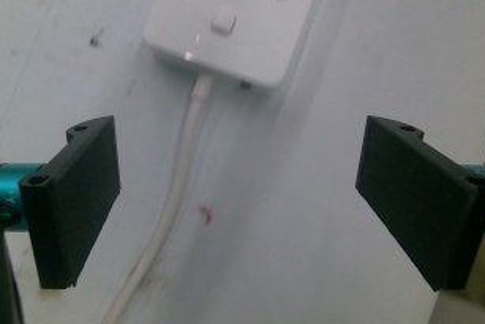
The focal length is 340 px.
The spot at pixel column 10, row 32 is 0.0 cm above the tabletop.
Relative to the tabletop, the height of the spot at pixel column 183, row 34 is 3.0 cm.
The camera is 21.8 cm above the tabletop.
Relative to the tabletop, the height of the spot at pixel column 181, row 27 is 3.0 cm.
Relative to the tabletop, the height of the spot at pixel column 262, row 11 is 2.9 cm.
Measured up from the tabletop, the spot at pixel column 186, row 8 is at 3.0 cm.
